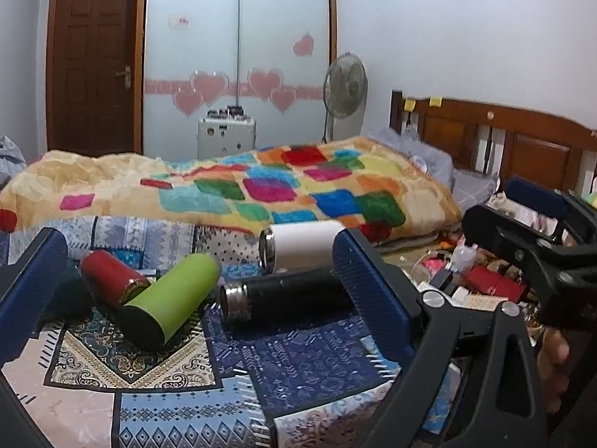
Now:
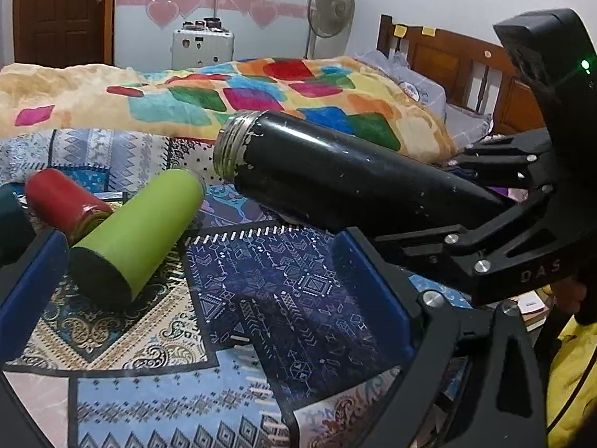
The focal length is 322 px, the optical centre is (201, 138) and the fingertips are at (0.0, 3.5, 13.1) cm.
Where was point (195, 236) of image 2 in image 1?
[212, 303]
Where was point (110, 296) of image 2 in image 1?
[147, 341]
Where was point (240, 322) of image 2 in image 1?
[241, 360]
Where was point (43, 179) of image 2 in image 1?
[96, 259]
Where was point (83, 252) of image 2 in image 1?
[131, 309]
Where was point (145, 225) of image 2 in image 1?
[175, 293]
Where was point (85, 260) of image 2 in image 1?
[131, 315]
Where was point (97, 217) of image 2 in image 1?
[140, 287]
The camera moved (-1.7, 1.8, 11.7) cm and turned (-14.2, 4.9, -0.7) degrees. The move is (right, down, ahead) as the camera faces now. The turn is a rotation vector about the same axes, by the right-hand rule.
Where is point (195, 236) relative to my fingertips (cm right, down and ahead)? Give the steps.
In image 1: (212, 303)
Lens distortion: too large to triangulate
Depth by eye ≈ 33.4 cm
Right of the camera ≈ -0.6 cm
Down from the camera ≈ 10.5 cm
Offset = (right, down, depth) − fingertips = (-0.6, 10.5, 33.4) − (0.0, 3.5, 13.1) = (-0.6, 7.0, 20.3) cm
Between the fingers? no
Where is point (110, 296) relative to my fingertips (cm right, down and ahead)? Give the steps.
In image 1: (147, 341)
Lens distortion: too large to triangulate
Depth by eye ≈ 22.4 cm
Right of the camera ≈ -7.2 cm
Down from the camera ≈ 12.4 cm
Offset = (right, down, depth) − fingertips = (-7.2, 12.4, 22.4) − (0.0, 3.5, 13.1) = (-7.2, 8.9, 9.3) cm
Between the fingers? no
